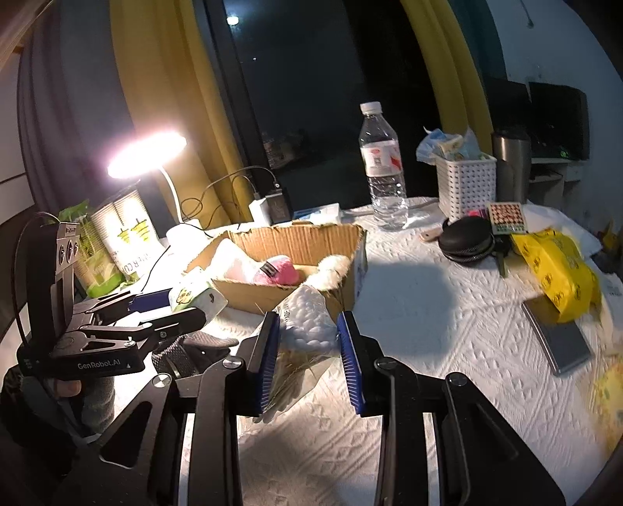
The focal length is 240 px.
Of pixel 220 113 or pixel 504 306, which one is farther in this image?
pixel 220 113

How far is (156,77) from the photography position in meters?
0.43

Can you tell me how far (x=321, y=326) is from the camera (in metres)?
0.12

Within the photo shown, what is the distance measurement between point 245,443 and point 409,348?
0.18m

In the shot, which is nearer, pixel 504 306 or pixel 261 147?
pixel 504 306

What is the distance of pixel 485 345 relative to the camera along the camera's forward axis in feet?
0.58

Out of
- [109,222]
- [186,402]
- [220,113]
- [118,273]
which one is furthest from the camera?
[220,113]

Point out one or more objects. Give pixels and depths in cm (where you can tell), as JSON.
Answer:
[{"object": "water bottle", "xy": [382, 167]}, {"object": "lit desk lamp", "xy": [148, 154], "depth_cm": 32.3}, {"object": "box", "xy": [295, 241], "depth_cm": 36.7}]

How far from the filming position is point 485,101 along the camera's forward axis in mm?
611

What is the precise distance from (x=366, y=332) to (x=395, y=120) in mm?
863

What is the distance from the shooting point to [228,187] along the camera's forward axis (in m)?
0.69

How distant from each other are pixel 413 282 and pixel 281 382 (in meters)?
0.23

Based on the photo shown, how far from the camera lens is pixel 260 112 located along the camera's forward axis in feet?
2.50

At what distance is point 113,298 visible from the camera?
0.602ft

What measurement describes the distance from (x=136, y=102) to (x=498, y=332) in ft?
3.00

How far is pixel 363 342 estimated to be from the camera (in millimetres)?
92

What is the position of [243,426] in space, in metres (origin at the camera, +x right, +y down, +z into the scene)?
(-0.062, 0.164, 0.178)

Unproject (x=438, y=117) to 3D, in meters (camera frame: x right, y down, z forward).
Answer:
(0.517, -0.541, 0.734)
